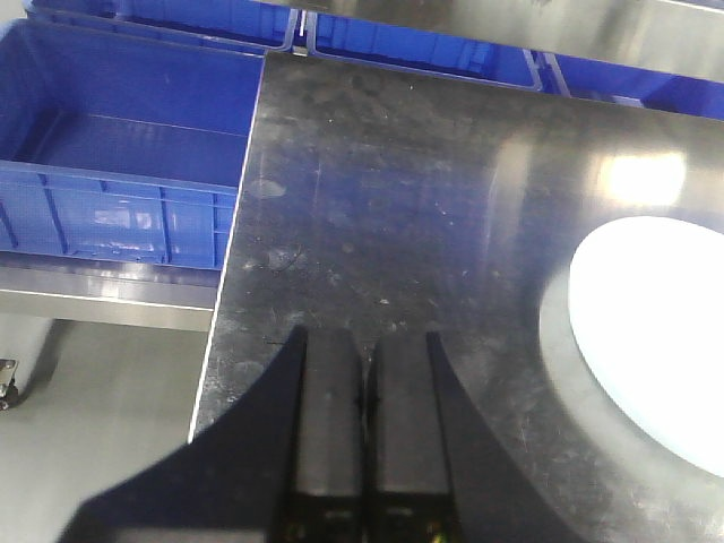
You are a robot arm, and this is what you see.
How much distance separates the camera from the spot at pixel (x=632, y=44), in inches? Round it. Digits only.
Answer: 18
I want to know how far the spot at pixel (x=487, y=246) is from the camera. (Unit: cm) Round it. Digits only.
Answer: 38
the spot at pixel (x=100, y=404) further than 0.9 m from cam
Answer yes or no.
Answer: Yes
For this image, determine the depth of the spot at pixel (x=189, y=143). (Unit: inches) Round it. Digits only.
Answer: 39
